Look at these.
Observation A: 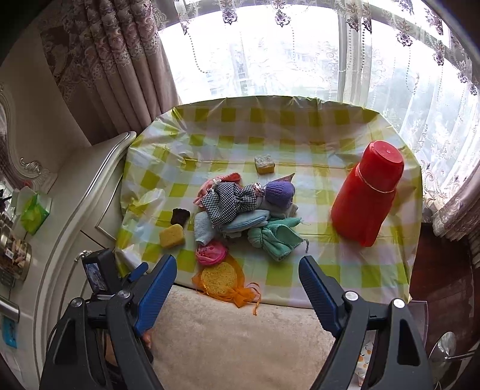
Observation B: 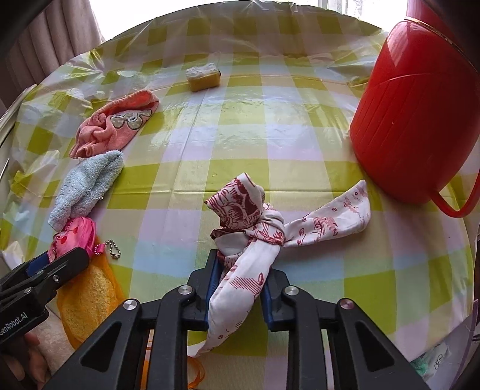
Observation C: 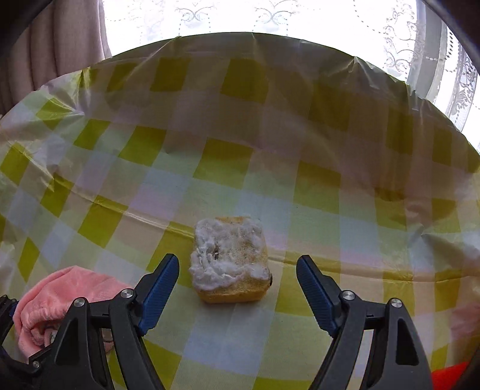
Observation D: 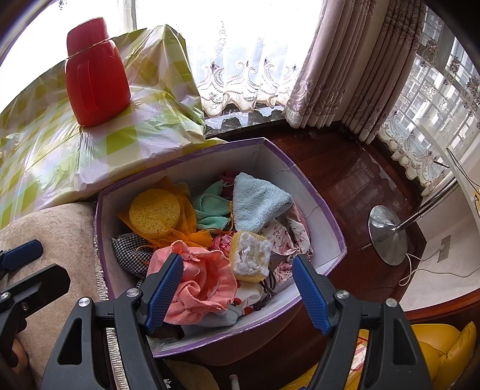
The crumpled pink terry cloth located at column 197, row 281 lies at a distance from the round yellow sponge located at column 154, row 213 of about 13 cm.
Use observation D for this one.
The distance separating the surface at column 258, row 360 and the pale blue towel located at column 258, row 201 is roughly 70 cm.
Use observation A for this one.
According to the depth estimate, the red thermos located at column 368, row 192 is 28 cm from the camera.
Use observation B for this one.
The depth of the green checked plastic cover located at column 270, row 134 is 19 cm.
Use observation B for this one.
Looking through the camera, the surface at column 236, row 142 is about 19 cm away.
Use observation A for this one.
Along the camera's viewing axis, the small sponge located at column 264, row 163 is 55 cm out.
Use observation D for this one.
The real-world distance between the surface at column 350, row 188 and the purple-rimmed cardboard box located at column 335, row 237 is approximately 110 cm.
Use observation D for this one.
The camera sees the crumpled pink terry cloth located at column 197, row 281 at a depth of 17 cm.
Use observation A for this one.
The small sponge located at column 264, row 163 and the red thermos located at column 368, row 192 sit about 33 cm from each other.
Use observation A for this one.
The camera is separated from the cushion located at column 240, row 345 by 24 cm.
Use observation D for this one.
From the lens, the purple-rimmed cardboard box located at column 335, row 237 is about 24 cm away.
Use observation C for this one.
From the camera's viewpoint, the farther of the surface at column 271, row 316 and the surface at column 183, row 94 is the surface at column 183, row 94.
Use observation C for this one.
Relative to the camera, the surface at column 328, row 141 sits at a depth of 20 cm.
